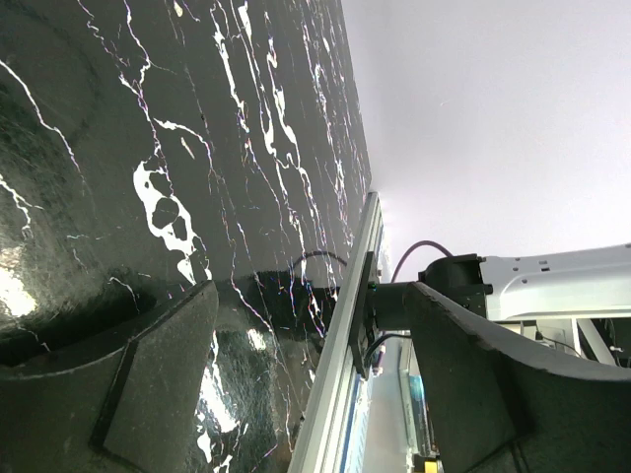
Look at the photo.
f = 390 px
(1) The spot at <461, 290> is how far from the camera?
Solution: Approx. 44 cm
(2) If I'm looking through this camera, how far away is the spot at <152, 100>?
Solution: Approx. 15 cm
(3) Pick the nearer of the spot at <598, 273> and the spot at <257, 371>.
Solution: The spot at <257, 371>
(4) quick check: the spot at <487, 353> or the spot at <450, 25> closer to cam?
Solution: The spot at <487, 353>
